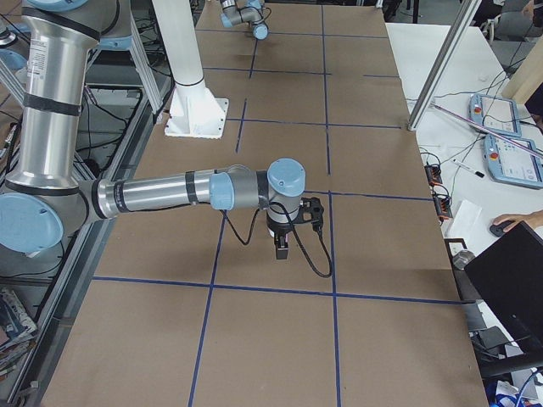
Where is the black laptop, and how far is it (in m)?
(506, 276), 0.839 m
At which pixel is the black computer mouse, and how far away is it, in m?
(496, 230), 1.241 m
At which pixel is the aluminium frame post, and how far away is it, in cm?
(462, 19), 102.9 cm
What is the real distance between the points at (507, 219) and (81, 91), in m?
1.468
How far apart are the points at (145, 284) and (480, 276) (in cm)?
104.4
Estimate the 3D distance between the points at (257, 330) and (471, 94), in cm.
172.7
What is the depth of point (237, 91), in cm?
162.5
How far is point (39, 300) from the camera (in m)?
1.711
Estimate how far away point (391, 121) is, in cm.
148.8
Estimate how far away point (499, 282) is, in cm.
86.8
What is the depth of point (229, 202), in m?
0.620
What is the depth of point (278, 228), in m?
0.742
